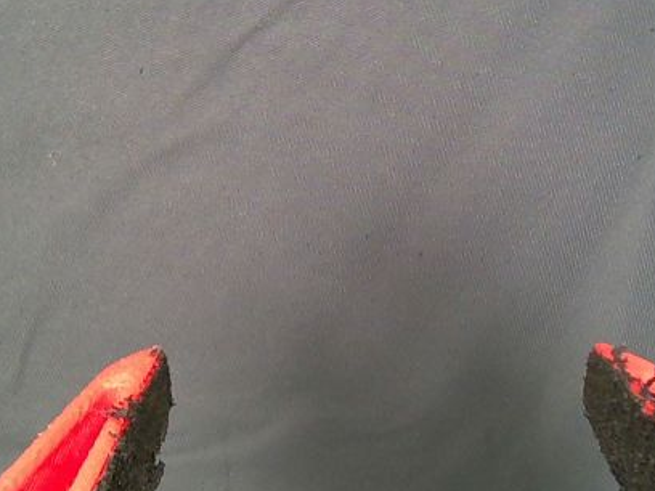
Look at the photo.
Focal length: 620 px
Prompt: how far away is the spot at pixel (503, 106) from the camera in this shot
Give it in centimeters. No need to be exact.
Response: 19

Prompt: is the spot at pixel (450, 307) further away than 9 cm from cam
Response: Yes.

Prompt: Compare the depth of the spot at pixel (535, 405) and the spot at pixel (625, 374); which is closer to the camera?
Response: spot at pixel (625, 374)

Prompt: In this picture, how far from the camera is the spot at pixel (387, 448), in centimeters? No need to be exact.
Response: 21

